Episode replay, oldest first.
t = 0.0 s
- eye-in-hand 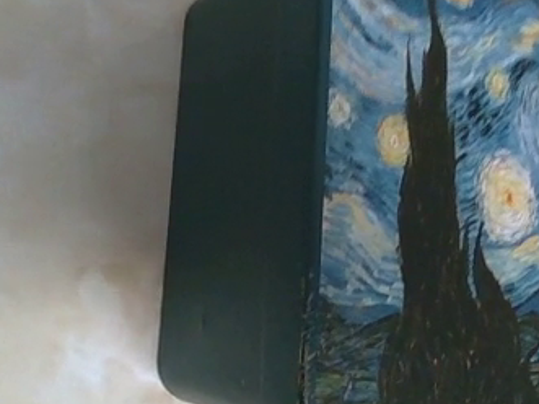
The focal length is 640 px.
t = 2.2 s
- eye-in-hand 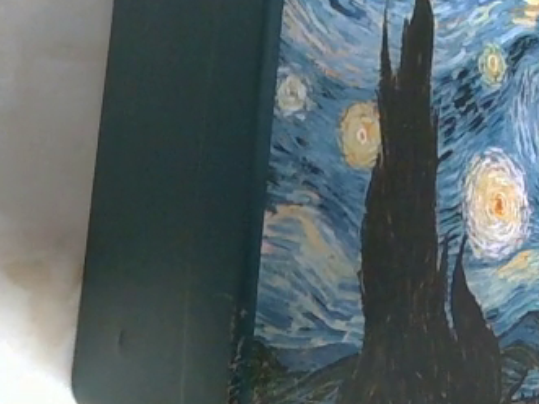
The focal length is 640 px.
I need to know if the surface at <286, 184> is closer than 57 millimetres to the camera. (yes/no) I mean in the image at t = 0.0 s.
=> No
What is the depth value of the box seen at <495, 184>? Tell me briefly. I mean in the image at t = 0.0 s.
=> 158 millimetres from the camera.
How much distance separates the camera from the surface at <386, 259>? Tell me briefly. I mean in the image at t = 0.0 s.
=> That's 136 millimetres.
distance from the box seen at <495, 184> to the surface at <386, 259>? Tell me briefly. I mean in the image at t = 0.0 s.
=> Estimated: 42 millimetres.
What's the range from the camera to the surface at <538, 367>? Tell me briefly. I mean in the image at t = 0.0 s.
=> 161 millimetres, roughly.
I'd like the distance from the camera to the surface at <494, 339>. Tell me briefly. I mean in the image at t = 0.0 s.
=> About 153 millimetres from the camera.
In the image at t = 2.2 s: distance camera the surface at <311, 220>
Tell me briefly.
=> It's roughly 105 millimetres from the lens.
